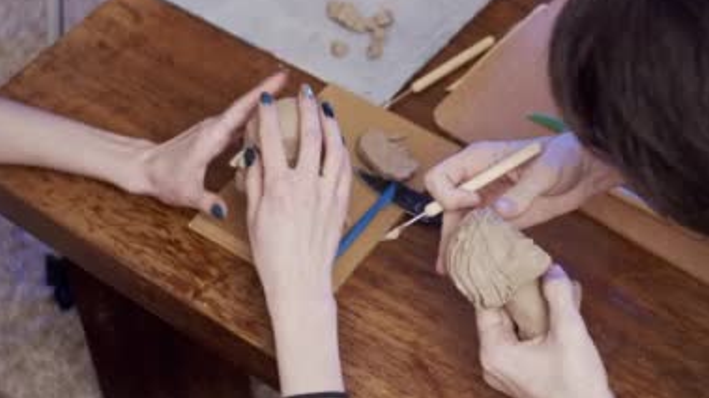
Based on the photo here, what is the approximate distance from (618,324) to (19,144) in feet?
1.88

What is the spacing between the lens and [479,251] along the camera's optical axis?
35.5 inches

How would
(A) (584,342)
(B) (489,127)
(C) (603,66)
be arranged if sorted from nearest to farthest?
(C) (603,66) < (A) (584,342) < (B) (489,127)

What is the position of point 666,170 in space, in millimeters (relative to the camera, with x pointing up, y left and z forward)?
(19, -207, 715)

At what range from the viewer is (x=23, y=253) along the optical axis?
1.76 m

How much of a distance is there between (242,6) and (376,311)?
0.40 m

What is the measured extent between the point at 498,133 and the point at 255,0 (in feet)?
1.01

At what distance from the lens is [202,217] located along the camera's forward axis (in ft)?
3.30

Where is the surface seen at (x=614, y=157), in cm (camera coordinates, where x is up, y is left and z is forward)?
(3, -18, 75)

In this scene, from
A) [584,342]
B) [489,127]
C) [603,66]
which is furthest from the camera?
[489,127]

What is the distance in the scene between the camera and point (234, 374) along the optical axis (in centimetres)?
145

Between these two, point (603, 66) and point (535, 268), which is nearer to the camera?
point (603, 66)

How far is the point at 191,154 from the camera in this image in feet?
3.28

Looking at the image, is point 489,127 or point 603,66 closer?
point 603,66

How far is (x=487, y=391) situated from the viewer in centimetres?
92

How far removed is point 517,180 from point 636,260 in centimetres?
13

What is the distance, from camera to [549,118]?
3.55 feet

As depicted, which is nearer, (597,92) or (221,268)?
(597,92)

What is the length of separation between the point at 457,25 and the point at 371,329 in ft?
1.26

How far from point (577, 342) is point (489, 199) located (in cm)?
20

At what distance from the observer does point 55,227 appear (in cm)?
103

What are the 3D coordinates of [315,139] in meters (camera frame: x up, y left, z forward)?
(0.05, 0.03, 0.97)

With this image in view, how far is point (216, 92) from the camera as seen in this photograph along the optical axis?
1.11 meters
